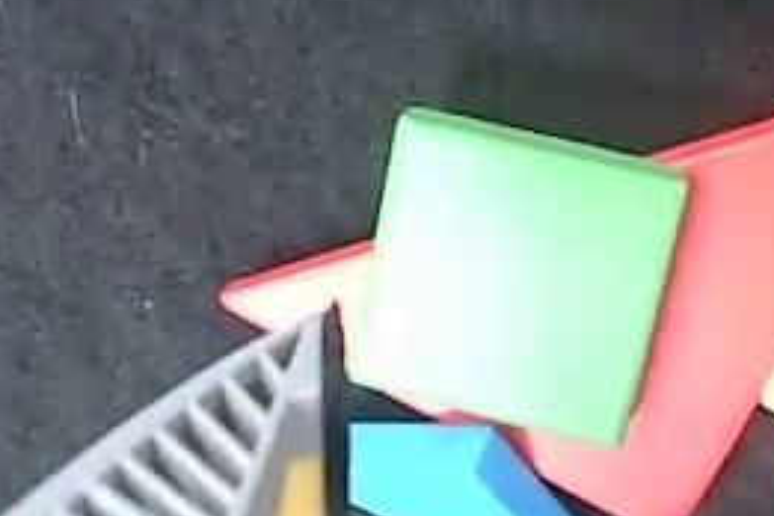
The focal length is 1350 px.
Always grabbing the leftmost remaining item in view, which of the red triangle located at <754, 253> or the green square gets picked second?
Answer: the red triangle
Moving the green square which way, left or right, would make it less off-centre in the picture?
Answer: left
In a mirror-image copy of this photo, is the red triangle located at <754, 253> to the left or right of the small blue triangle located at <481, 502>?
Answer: left
